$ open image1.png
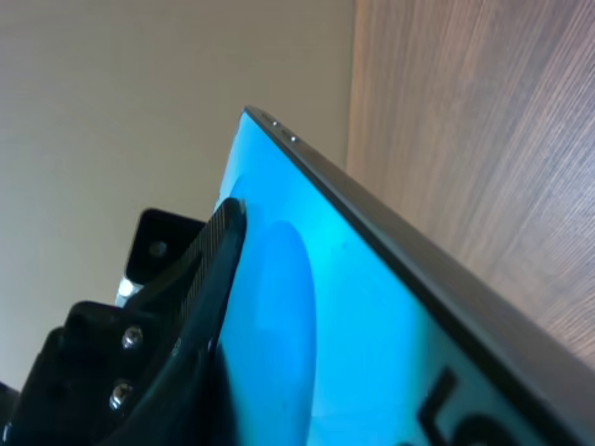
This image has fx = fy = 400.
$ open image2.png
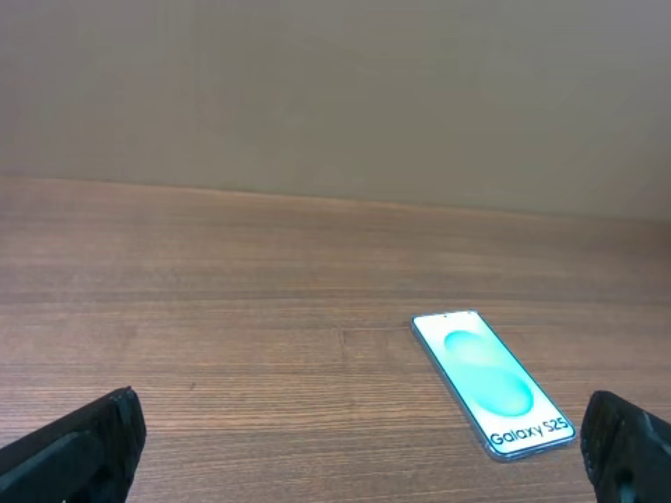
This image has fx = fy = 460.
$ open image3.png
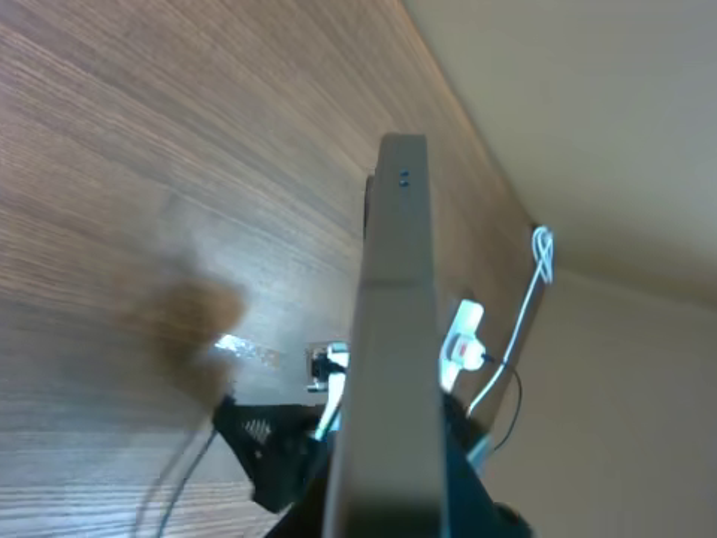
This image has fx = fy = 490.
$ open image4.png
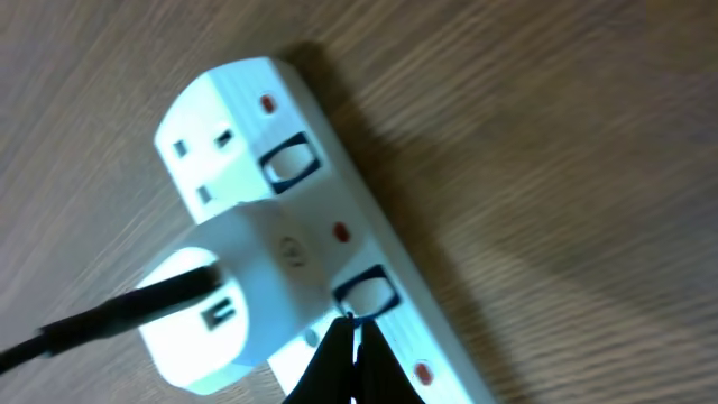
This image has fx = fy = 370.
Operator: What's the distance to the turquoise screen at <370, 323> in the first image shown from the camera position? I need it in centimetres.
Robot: 6.3 centimetres
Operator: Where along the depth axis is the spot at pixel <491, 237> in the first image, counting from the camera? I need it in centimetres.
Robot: 38.4 centimetres
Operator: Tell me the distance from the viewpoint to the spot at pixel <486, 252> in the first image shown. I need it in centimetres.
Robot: 40.1 centimetres
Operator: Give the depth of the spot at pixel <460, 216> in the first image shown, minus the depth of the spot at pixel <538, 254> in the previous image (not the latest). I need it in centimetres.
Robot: -57.7 centimetres
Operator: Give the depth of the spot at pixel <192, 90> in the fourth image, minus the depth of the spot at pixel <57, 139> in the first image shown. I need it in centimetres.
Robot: -25.2 centimetres
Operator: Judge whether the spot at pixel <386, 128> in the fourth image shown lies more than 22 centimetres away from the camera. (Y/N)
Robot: N
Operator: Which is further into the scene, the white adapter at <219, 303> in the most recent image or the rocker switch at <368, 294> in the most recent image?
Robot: The rocker switch
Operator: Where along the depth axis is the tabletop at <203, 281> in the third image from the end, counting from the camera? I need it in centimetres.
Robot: 42.7 centimetres
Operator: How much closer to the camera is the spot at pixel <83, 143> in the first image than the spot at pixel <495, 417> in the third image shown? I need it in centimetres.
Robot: 68.2 centimetres
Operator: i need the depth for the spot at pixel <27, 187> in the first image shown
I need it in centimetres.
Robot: 41.9 centimetres
